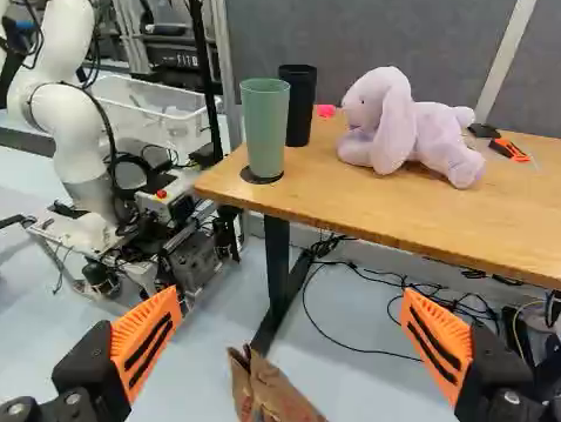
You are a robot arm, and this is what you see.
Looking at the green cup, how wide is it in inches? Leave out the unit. 3.0
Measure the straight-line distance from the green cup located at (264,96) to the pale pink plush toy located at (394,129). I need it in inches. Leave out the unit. 9.5
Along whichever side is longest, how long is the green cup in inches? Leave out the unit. 7.0
